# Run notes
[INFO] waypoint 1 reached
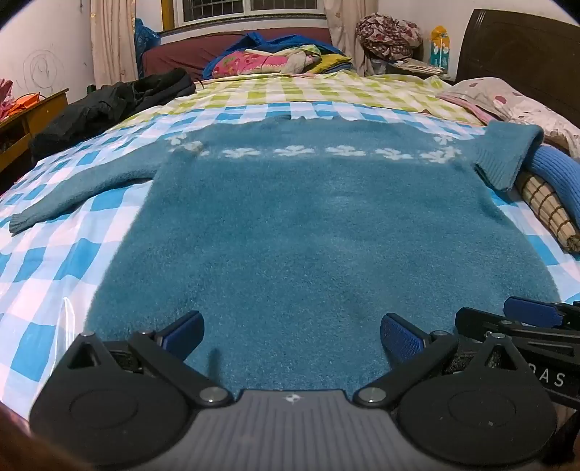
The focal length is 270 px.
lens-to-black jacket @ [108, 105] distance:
60.2 cm
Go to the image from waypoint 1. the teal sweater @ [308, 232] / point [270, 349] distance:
10.9 cm
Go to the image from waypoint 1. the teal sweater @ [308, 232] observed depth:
23.1 cm
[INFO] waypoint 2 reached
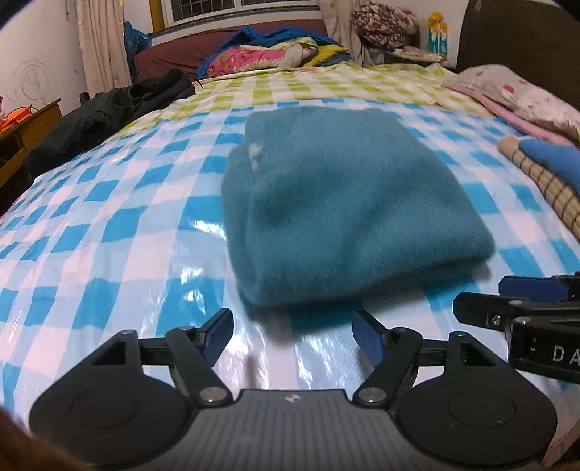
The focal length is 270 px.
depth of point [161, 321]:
19.7 cm
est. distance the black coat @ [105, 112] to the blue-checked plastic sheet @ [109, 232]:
59.4 cm
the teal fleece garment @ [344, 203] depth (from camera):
19.6 cm
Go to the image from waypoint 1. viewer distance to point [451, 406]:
4.8 cm
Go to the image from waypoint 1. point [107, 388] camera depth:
5.1 cm
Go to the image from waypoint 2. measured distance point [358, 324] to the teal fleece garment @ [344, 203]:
9.4 cm
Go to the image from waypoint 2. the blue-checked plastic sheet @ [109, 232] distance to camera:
27.0 cm
